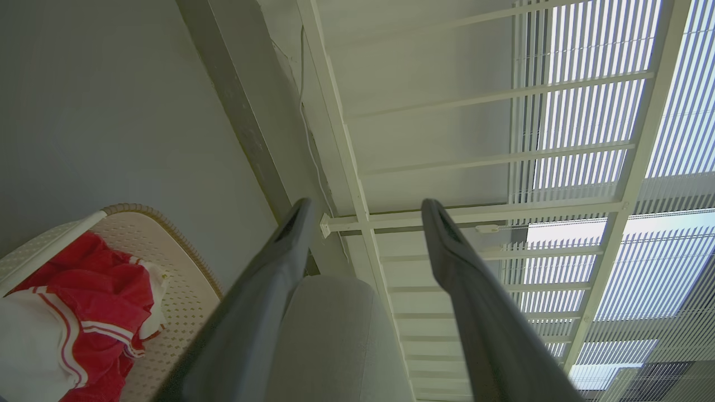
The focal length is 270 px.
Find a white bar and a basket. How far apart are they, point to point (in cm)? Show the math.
White bar: pixel (485, 161), depth ≈ 81.8 cm
Basket: pixel (137, 232), depth ≈ 36.5 cm
Difference in the image plane ≈ 70.1 cm
Depth difference = 81.8 - 36.5 = 45.3 cm
Straight-line distance = √(difference in the image plane² + depth difference²) = √(70.1² + 45.3²) = 83.5 cm
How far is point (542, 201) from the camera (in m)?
0.932
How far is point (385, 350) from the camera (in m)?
0.658
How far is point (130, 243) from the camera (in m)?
0.379
